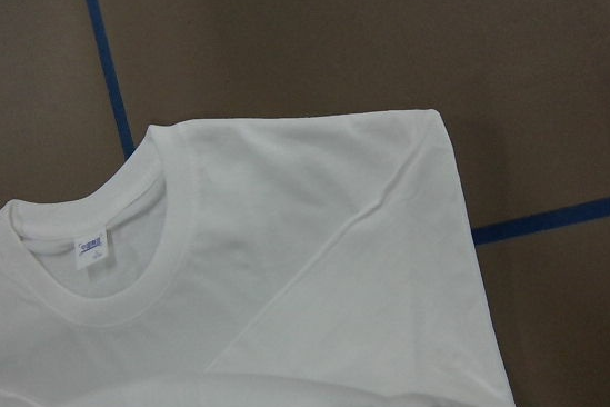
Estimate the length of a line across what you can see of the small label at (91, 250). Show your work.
Actual size ≈ 2.1 cm
Edges: (86, 236), (96, 262)
Apparent size = √((96 − 86)² + (262 − 236)²) = 28 px
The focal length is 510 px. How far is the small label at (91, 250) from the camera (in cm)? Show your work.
Depth = focal length × actual size / apparent size = 510 × 2.1 / 28 = 38.2 cm
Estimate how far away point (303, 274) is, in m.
0.331
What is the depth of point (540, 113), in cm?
28.9
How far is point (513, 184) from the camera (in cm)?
29.4
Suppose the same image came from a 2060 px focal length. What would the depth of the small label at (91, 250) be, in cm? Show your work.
Depth = focal length × actual size / apparent size = 2060 × 2.1 / 28 = 154.5 cm
